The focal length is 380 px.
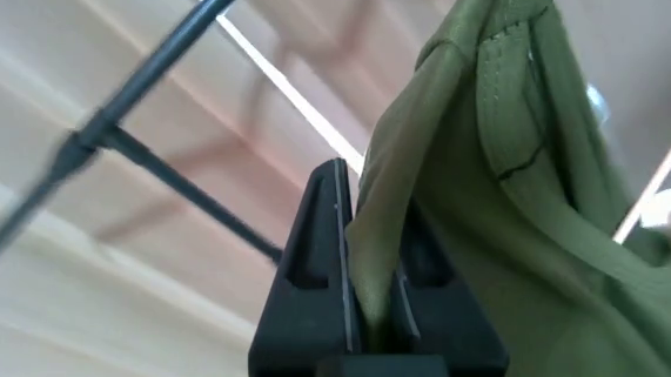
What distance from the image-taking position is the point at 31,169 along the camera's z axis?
56.1 cm

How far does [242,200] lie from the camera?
26.08 inches

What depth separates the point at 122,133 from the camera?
38.9 centimetres

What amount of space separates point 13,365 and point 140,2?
70.3 centimetres

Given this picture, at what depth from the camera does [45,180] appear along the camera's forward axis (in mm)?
406

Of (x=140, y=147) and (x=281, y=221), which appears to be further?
(x=281, y=221)

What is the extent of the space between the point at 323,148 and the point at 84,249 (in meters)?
0.441

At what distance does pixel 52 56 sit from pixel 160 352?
0.623 metres

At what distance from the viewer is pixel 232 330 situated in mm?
824

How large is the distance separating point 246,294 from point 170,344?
0.220m

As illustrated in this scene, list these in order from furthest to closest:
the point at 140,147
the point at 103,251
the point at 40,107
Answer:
the point at 103,251 → the point at 40,107 → the point at 140,147

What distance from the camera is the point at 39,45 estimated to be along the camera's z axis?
1.580 ft

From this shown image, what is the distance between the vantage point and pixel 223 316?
2.535 ft

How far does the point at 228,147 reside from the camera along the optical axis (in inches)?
25.16

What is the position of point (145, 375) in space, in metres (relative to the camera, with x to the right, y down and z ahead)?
(-0.416, 0.408, 0.818)

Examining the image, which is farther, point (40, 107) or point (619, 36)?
point (619, 36)

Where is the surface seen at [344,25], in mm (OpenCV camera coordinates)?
(13, -249, 583)

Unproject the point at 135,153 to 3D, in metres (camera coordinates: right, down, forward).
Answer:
(-0.211, -0.037, 0.397)

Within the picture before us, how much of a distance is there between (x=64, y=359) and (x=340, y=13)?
0.833m

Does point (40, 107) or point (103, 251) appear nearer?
point (40, 107)

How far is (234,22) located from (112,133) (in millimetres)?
214

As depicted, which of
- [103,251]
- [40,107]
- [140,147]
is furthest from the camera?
[103,251]

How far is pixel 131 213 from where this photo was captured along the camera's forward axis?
2.041ft
